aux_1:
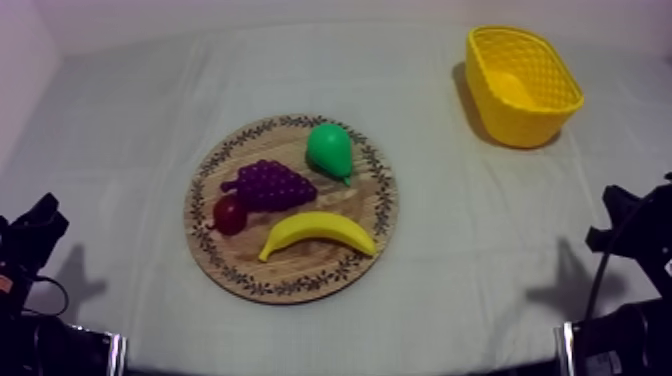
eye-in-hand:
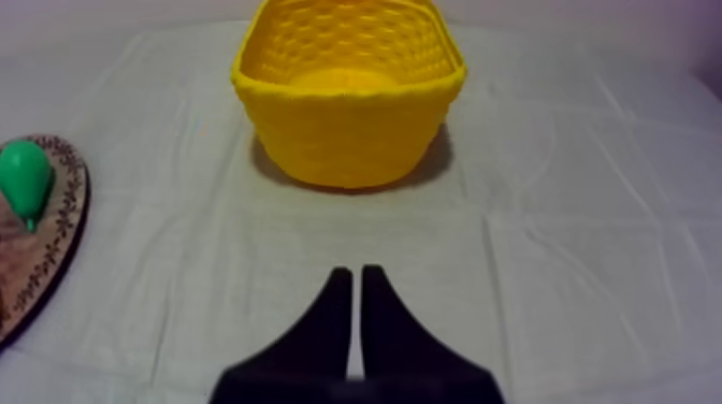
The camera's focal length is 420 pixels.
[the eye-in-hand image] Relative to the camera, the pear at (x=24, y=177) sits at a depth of 277 mm.
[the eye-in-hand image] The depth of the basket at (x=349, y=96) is 259 mm.
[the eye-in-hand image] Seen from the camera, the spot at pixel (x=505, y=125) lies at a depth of 407 mm.
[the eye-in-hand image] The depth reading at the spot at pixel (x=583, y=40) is 569 mm.
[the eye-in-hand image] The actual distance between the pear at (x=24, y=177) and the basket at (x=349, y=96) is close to 301 mm.
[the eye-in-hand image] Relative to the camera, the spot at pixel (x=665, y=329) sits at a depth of 259 mm.
